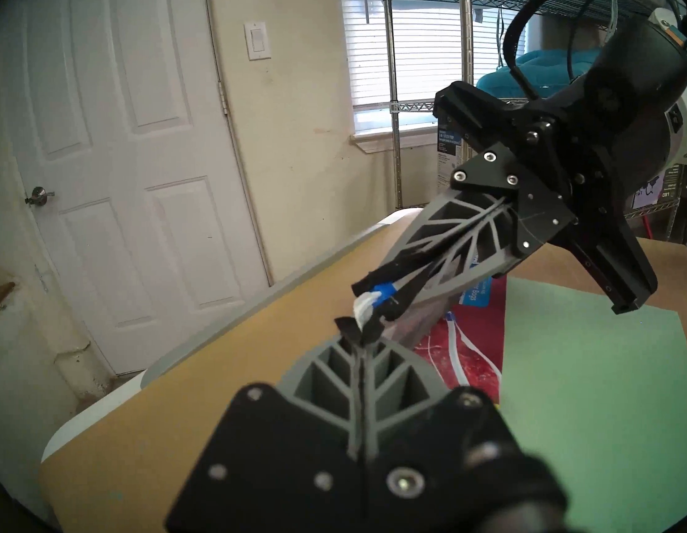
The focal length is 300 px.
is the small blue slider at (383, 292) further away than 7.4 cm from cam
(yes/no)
Yes.
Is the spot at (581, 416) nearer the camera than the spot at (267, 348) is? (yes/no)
Yes.
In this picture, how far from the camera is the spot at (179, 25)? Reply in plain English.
Along the camera's viewing axis, the spot at (179, 25) is 79.6 cm out.
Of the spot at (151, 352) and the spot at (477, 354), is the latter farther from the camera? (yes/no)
No.
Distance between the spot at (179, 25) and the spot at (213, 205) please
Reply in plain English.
The segment joining the spot at (179, 25) and the spot at (213, 205) has a length of 60.1 cm.
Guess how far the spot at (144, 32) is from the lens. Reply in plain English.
The spot at (144, 32) sits 77.9 cm from the camera.
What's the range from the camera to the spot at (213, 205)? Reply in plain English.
The camera's distance to the spot at (213, 205) comes out to 107.6 cm.
